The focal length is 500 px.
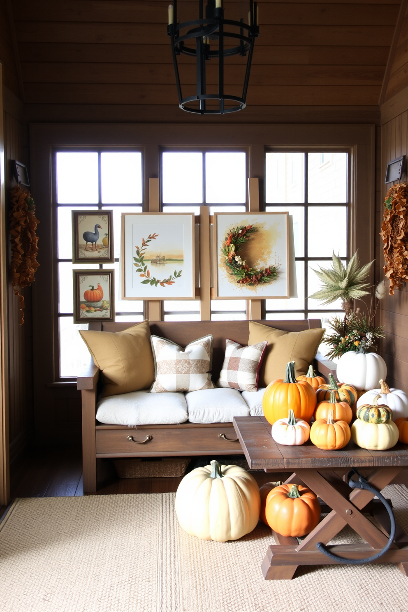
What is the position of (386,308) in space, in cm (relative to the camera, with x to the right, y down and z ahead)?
(137, 2, 377)

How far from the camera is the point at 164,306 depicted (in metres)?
3.93

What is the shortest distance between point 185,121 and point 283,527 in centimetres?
288

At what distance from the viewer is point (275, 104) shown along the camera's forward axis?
3814 mm

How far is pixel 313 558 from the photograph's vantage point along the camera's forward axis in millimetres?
2164

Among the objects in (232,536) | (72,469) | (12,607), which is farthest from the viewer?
(72,469)

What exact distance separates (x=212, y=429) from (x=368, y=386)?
97 cm

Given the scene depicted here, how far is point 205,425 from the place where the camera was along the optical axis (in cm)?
304

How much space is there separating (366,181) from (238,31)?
2452mm

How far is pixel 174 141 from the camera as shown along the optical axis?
380 cm

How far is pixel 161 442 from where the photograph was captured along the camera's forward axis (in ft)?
9.93

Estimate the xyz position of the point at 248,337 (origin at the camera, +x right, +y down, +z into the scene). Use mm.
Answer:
(326, 233, 3676)

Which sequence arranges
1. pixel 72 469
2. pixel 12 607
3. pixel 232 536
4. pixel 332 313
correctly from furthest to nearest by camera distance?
1. pixel 332 313
2. pixel 72 469
3. pixel 232 536
4. pixel 12 607

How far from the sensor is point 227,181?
3943 mm

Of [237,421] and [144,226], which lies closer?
[237,421]

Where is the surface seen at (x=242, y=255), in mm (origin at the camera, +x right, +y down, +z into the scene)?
(287, -384, 3803)

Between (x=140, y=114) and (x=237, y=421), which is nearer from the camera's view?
(x=237, y=421)

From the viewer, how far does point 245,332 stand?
3691mm

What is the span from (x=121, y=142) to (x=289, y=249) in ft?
4.91

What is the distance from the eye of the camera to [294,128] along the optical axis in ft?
12.6

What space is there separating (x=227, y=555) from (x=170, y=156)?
282cm

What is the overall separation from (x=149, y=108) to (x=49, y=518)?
286 cm

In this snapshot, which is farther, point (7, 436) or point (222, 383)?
point (222, 383)
